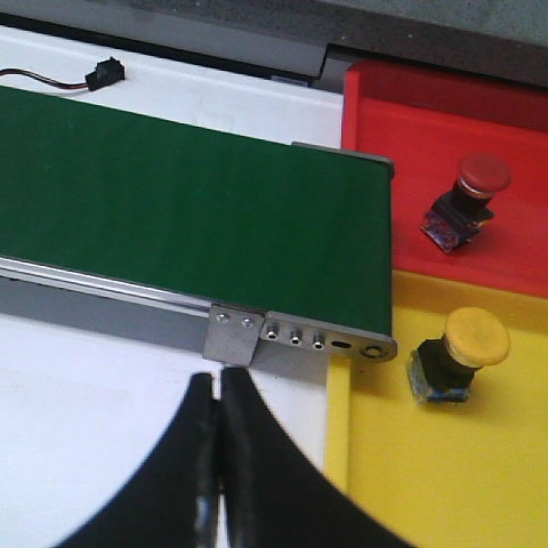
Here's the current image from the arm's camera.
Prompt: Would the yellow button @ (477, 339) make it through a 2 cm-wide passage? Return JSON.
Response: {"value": false}

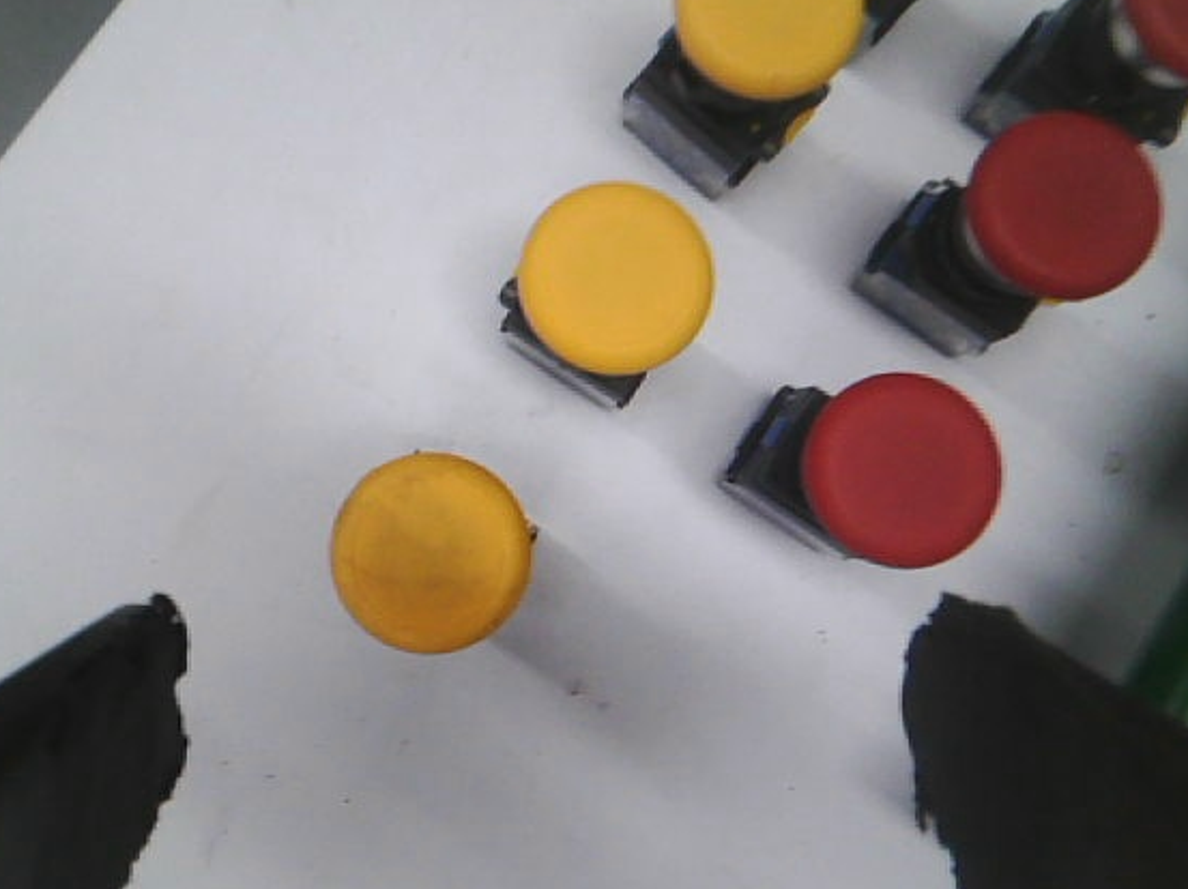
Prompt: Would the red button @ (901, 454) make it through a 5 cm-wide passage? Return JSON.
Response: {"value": true}

